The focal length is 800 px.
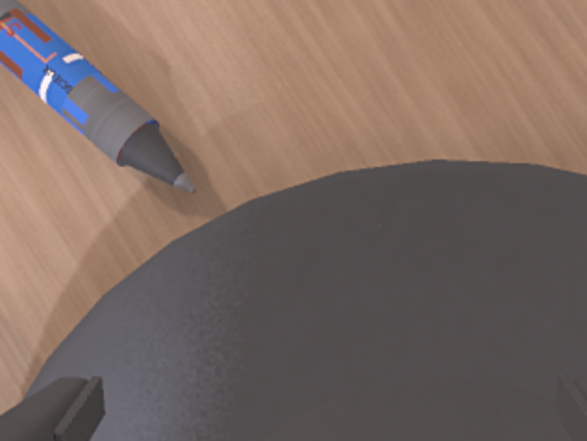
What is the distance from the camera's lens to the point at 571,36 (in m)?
0.207

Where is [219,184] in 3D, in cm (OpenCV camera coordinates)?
(-2.1, -1.0, 22.7)

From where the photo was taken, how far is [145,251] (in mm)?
232

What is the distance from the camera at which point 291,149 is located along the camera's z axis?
22.3cm

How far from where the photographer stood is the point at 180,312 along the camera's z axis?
0.209 metres

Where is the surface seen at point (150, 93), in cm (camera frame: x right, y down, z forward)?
(-4.1, -3.6, 23.1)

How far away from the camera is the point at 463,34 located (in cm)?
21.3

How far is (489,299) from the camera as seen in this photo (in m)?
0.200

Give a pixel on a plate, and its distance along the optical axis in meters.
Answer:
(436, 378), 0.210 meters

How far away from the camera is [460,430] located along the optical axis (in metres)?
0.209

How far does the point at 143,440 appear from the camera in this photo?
8.62 inches

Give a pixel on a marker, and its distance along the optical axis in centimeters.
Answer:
(6,28), 22.3 centimeters
